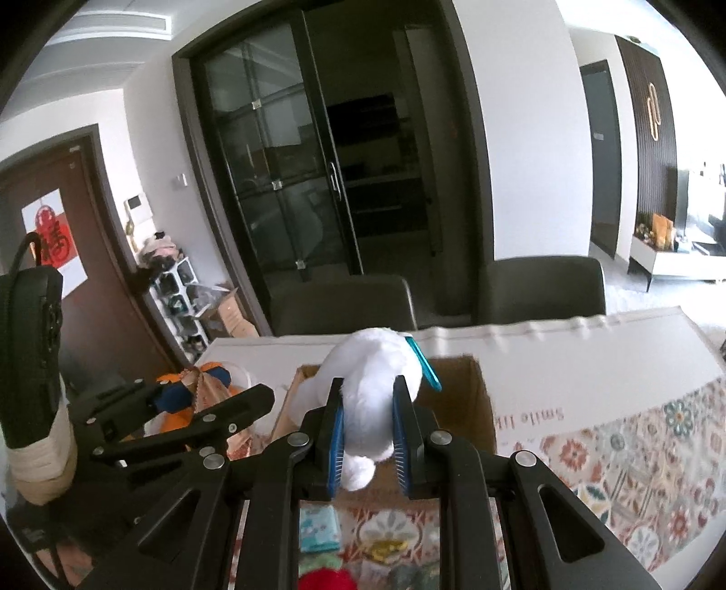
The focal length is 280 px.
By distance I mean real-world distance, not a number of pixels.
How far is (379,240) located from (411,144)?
123.9 cm

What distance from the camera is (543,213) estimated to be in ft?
3.72

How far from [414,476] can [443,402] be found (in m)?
0.33

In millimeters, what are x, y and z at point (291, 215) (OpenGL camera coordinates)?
(-431, 555, -1498)

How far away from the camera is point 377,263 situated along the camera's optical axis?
109.79 inches

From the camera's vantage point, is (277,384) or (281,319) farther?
(281,319)

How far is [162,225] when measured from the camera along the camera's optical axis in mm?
1518

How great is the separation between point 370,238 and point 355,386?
3351 mm

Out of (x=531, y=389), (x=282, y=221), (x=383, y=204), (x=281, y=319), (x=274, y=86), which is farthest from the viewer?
(x=383, y=204)

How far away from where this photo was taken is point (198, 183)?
131.3cm

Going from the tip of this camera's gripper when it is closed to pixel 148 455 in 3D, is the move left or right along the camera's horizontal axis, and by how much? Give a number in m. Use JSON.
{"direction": "left", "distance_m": 0.092}

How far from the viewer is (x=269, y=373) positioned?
604 millimetres

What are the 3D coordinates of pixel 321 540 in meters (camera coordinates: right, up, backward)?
(-0.058, -0.286, -0.261)

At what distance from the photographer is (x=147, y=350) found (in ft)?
5.26

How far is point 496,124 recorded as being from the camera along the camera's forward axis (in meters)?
0.95

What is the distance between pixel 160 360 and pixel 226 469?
231.5cm

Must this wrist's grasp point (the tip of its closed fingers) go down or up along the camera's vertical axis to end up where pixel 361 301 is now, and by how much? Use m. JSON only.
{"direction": "up", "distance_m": 0.062}

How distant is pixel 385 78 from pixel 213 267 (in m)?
2.42

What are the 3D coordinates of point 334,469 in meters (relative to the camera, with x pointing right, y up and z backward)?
(-0.009, -0.044, -0.070)

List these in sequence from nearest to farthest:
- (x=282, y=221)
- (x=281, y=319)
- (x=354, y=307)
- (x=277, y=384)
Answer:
(x=277, y=384) < (x=354, y=307) < (x=281, y=319) < (x=282, y=221)

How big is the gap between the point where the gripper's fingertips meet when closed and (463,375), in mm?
245

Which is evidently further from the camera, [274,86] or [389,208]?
[389,208]

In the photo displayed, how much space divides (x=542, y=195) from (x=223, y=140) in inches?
69.76

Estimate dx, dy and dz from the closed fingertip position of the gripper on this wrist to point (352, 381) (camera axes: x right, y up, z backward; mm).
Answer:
(-7, 10, 25)

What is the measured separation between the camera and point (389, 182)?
2.92 meters

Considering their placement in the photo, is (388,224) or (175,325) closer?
(175,325)

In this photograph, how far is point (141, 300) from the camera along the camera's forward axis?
148.9 centimetres
